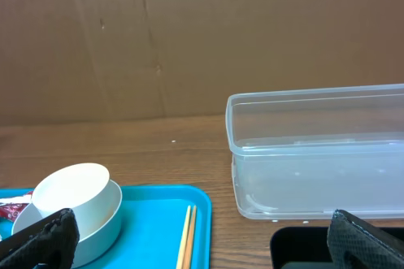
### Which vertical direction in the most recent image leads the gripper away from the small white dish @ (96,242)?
up

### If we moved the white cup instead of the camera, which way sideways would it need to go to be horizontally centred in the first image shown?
right

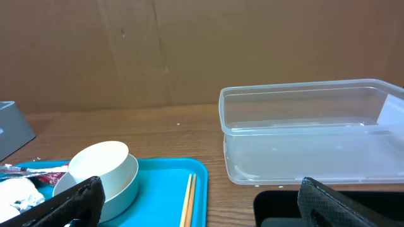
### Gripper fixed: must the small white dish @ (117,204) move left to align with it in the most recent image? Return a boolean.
False

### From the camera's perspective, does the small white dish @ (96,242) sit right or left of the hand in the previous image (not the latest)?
left

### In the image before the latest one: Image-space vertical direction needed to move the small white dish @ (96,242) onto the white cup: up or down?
up

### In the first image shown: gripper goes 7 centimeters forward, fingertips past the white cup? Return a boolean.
False

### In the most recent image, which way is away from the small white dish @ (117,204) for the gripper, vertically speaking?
up

